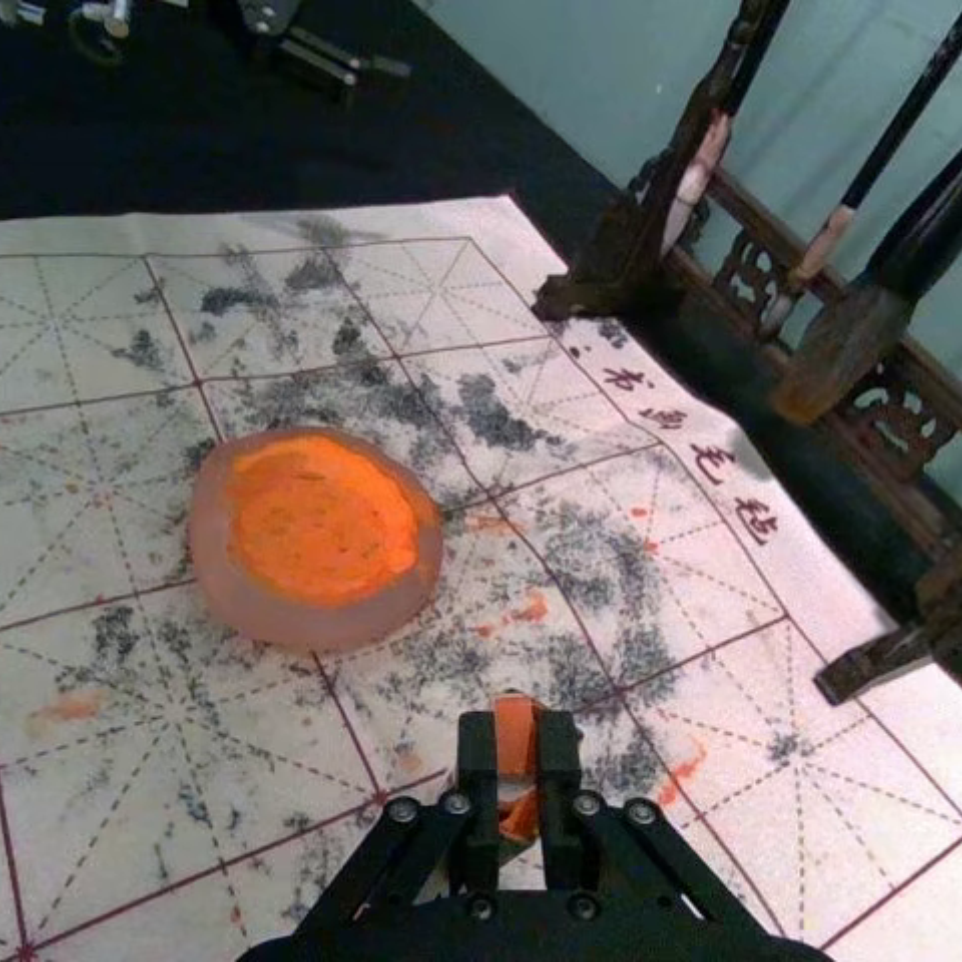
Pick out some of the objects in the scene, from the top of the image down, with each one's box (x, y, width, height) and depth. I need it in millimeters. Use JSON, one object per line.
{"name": "calligraphy brush", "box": [661, 0, 127, 257], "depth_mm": 388}
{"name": "round dish with orange paint", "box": [190, 429, 253, 220], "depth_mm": 293}

